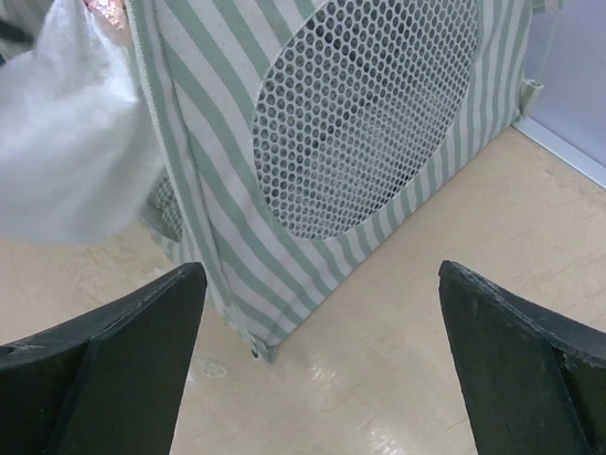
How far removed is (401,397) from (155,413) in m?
0.29

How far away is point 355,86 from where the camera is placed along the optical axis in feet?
0.82

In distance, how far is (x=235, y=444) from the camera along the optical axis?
1.166 ft

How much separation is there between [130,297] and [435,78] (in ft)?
0.84

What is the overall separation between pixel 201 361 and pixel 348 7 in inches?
11.90

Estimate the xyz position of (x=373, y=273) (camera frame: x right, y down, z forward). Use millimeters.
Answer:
(64, 42, 394)

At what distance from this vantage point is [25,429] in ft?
0.21

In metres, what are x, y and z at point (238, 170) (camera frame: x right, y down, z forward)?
(-0.033, -0.029, 0.225)

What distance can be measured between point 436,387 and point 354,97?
9.64 inches

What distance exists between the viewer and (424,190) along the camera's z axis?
0.38 metres

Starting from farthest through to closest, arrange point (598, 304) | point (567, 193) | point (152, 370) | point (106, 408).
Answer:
point (567, 193) > point (598, 304) > point (152, 370) > point (106, 408)

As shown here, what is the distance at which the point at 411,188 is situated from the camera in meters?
0.36

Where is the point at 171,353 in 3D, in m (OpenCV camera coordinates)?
(-0.036, 0.034, 0.121)

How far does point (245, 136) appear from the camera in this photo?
21.8 cm

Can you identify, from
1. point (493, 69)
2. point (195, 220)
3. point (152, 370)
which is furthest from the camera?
point (493, 69)

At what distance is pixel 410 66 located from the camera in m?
0.27

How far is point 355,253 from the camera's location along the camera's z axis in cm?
36.4

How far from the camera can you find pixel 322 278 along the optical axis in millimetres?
351

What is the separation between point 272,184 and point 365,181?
0.09 meters

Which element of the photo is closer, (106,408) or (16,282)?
(106,408)

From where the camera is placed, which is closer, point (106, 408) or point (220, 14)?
point (106, 408)

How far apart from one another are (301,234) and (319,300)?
0.10 m
